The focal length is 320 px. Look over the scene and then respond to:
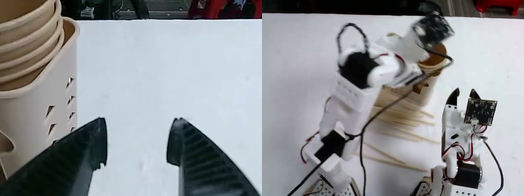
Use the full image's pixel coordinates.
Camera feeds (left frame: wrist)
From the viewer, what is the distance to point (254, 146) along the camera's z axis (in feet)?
1.089

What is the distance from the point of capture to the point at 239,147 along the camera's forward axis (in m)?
0.330

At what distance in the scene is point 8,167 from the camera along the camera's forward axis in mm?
193

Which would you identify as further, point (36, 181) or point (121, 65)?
point (121, 65)

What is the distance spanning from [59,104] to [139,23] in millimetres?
319

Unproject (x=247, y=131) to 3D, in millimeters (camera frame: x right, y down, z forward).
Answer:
(125, 36, 345)

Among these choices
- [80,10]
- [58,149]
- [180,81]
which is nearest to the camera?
[58,149]

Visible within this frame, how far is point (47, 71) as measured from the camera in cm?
15.8

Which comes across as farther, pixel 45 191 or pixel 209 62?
pixel 209 62

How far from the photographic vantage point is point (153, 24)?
1.578 feet

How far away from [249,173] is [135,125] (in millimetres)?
120

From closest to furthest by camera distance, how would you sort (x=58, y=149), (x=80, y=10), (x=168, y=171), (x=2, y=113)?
(x=58, y=149), (x=2, y=113), (x=168, y=171), (x=80, y=10)

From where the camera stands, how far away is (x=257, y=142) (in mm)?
336

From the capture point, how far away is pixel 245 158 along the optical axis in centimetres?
32.0

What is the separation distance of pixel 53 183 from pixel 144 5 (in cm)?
189.6

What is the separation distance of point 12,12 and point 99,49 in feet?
0.786

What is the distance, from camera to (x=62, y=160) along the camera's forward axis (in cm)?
11.0

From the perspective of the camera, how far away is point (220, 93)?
1.261 ft

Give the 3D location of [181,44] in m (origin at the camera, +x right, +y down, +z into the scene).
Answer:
(0.072, -0.076, 0.450)

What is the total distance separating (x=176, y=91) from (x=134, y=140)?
91 mm

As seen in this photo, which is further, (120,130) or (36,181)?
(120,130)

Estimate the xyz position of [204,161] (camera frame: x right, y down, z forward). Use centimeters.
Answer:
(2.3, 2.0, 10.2)

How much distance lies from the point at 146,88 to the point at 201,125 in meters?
0.080
